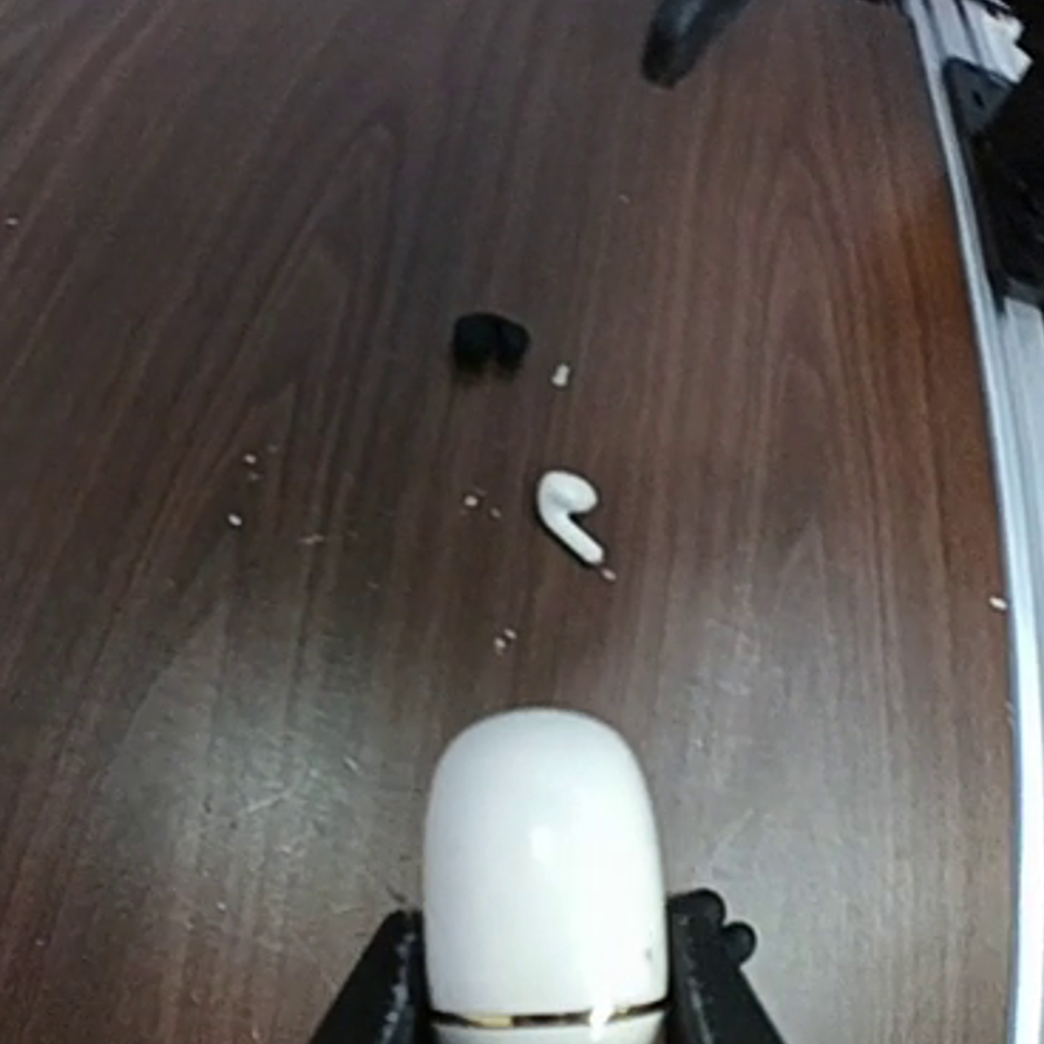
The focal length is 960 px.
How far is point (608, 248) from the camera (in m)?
0.38
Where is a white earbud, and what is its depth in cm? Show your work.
Pixel: (565, 495)
Opposite edges: (564, 473), (572, 552)
Apparent span = √((572 - 564)² + (552 - 473)²) = 79 px
Real span ≈ 2.5 cm
Distance from the camera = focal length · real span / apparent span = 960 · 2.5 / 79 = 30.4 cm
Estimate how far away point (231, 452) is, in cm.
29.8
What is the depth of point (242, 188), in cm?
35.5
